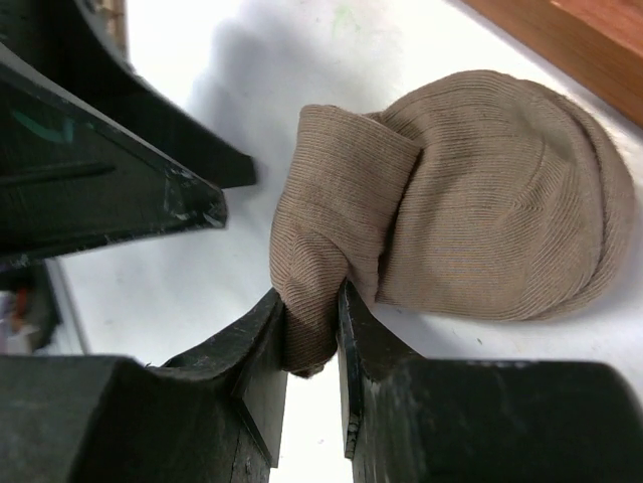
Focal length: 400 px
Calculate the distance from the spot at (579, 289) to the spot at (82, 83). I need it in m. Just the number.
0.214
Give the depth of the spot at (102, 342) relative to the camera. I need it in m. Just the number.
0.313
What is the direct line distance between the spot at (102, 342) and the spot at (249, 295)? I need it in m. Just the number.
0.181
